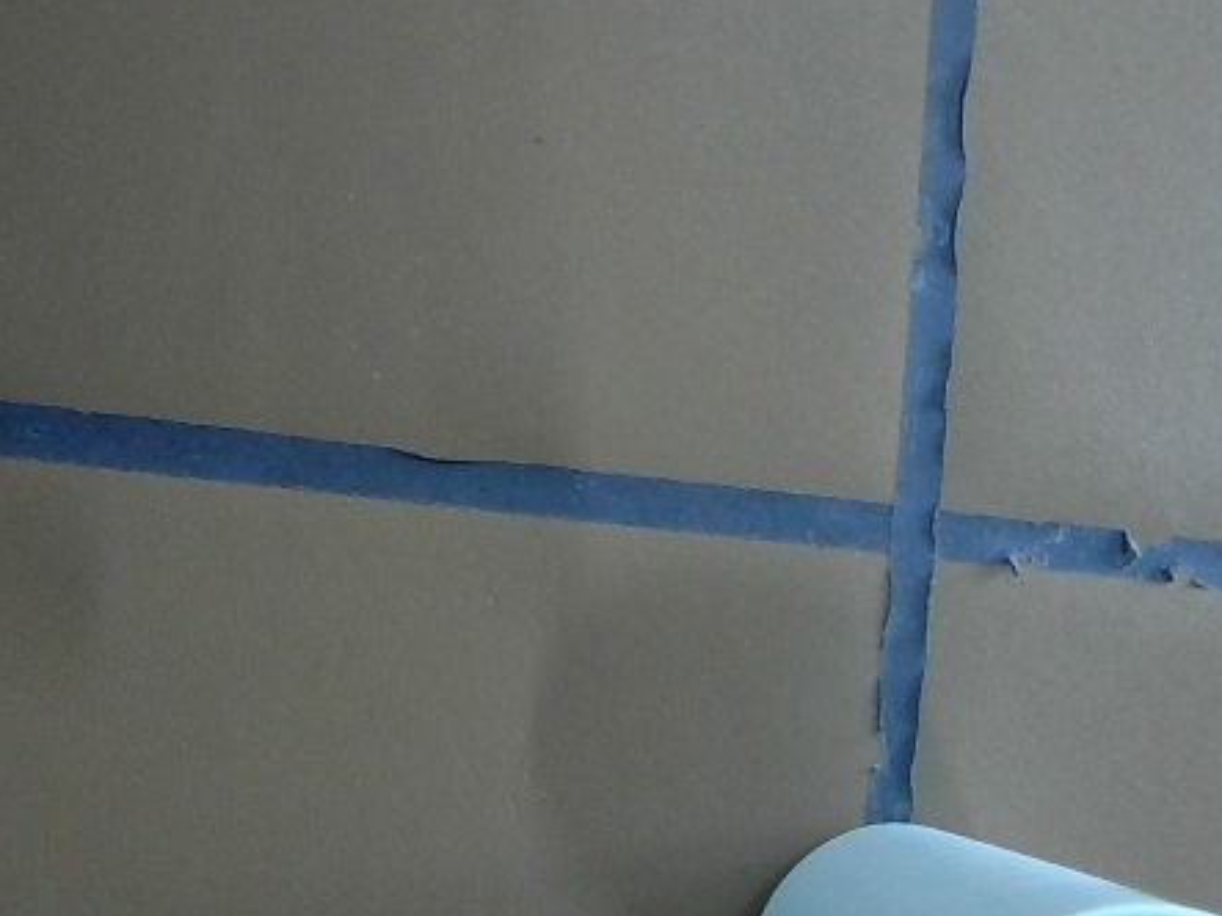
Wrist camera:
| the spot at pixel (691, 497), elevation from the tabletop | 0 cm. |
